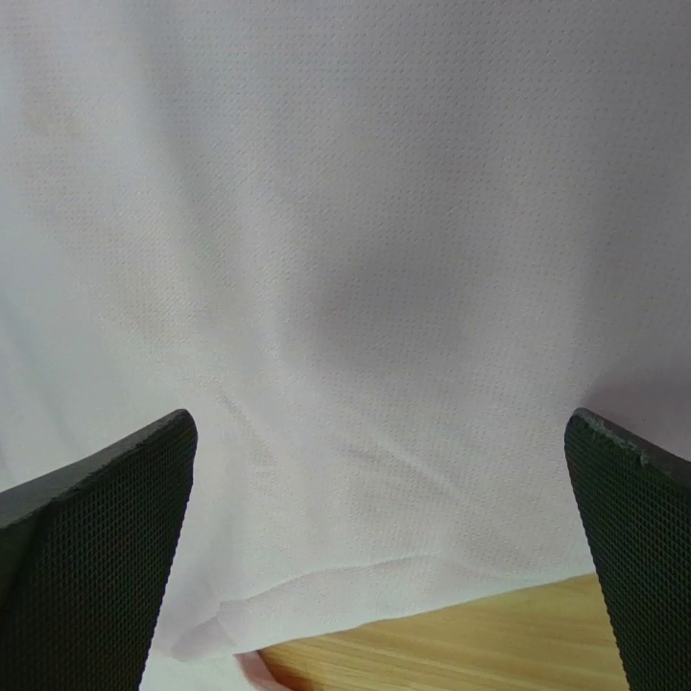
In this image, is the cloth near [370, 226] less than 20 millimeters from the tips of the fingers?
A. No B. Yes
A.
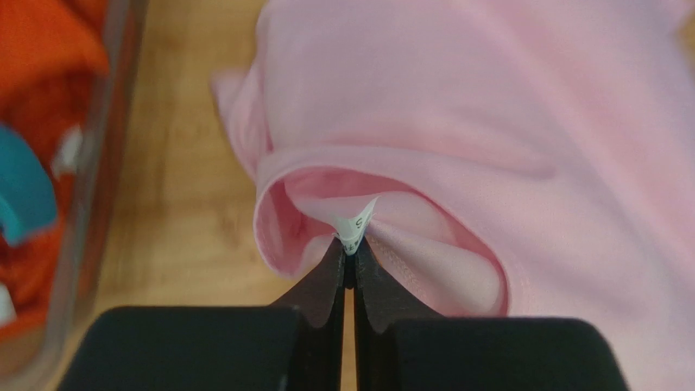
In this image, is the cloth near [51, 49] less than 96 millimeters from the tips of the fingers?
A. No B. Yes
A.
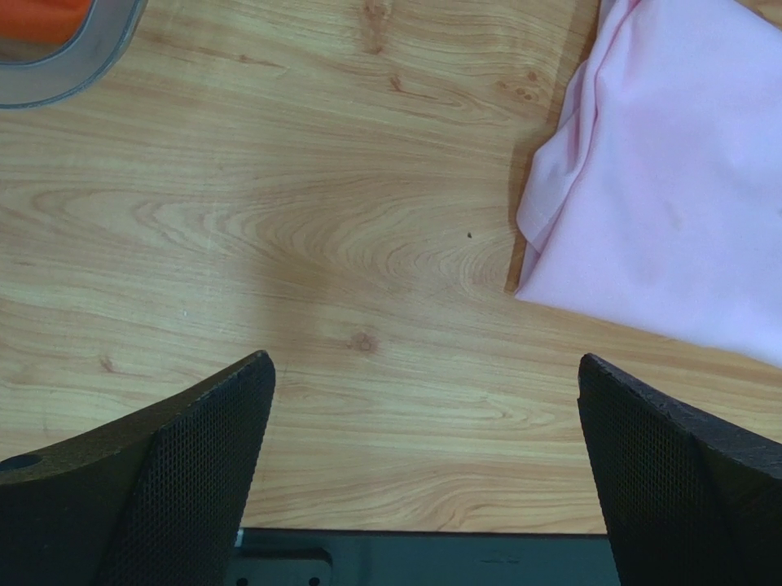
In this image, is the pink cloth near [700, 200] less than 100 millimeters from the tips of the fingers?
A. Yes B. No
B.
